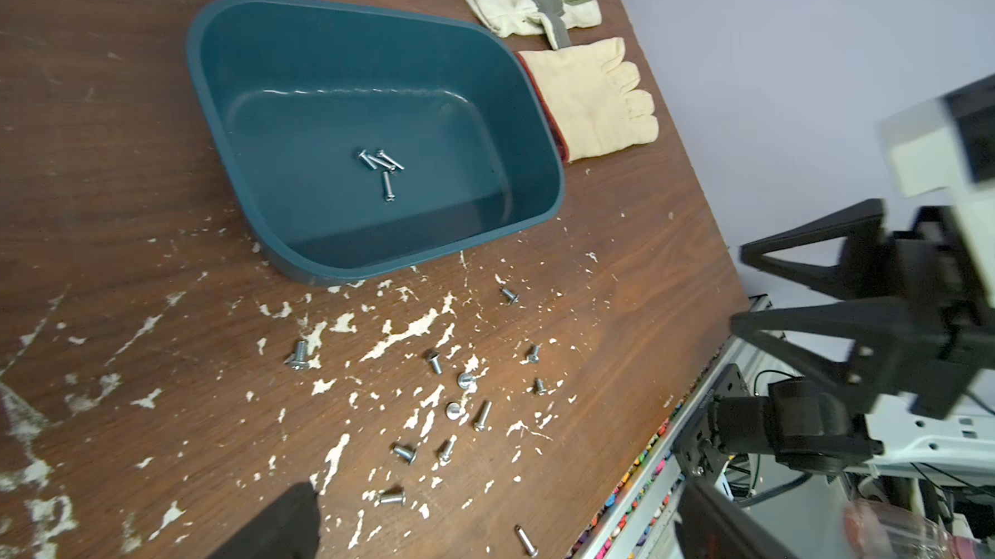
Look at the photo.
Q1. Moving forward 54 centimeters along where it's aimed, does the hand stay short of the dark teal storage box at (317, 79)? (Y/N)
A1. N.

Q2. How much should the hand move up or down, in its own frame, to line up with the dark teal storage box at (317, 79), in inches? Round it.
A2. The gripper's vertical error to the dark teal storage box at (317, 79), expressed in its own frame, is 4 inches up.

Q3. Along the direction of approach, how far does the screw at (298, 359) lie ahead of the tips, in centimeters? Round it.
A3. Looking down the gripper's axis, the fingertips are behind the screw at (298, 359) by 13 centimeters.

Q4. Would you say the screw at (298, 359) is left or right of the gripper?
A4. From the hand's current position, the screw at (298, 359) is to the left.

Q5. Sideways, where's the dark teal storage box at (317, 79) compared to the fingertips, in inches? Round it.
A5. The side offset from the fingertips to the dark teal storage box at (317, 79) works out to 5 inches to the left.

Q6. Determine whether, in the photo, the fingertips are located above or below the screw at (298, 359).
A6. In the photo, the fingertips are below the screw at (298, 359).

